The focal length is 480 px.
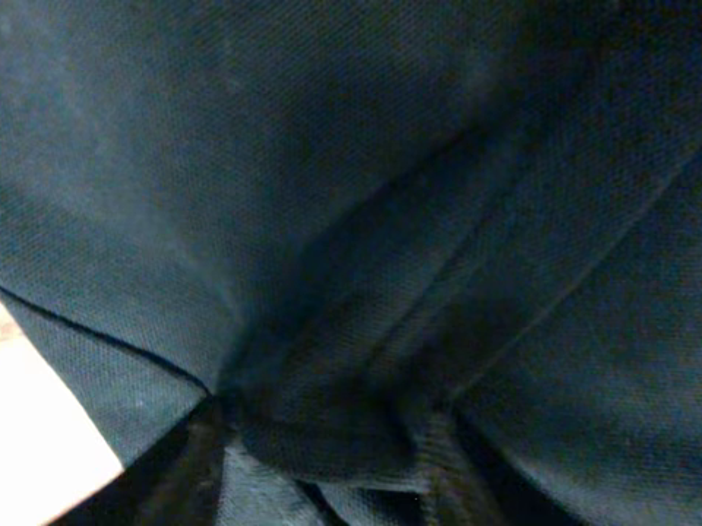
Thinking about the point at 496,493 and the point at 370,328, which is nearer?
the point at 496,493

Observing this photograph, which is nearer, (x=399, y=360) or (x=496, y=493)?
(x=496, y=493)

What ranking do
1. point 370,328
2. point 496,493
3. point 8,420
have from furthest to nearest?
point 8,420 → point 370,328 → point 496,493

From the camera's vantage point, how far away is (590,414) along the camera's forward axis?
0.093 m

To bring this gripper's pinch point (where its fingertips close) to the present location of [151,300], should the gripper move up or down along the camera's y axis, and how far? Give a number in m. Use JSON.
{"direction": "up", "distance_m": 0.026}

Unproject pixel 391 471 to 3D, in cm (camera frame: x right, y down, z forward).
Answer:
(0.8, 4.2, 9.5)

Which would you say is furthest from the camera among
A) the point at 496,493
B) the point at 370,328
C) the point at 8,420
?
the point at 8,420

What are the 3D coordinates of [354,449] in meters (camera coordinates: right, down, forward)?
(0.001, 0.038, 0.097)

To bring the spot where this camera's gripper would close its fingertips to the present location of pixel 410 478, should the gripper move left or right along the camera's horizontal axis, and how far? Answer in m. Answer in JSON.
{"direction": "right", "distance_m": 0.017}

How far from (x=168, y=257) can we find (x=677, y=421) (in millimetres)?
104

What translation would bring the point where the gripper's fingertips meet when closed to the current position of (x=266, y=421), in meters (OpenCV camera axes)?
(-0.012, -0.001, 0.004)

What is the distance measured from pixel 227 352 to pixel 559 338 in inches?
2.62

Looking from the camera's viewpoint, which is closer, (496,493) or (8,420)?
(496,493)

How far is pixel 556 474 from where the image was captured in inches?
3.79

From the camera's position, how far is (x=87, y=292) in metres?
0.098

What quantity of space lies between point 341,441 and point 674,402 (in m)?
0.063

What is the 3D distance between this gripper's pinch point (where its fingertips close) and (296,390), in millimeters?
10

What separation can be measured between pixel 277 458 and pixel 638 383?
71mm

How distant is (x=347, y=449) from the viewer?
9.7cm

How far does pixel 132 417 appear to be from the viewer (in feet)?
0.347

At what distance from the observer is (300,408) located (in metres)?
0.098

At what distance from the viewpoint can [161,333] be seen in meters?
0.100

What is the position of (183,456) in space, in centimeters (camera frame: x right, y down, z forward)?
(-2.4, 2.8, 6.7)

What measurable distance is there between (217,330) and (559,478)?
76 millimetres

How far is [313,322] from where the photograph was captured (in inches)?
3.74

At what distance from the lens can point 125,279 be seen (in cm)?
9.8

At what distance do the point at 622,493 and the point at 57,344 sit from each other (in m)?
0.122
